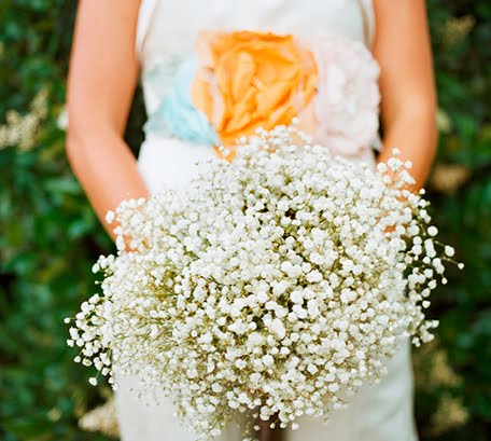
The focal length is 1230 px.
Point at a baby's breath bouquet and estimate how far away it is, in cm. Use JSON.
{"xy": [264, 283], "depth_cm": 103.7}
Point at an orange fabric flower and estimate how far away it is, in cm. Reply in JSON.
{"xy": [251, 81], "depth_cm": 124.4}
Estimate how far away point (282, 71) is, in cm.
125.0
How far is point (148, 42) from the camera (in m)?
1.308
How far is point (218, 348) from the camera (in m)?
1.066
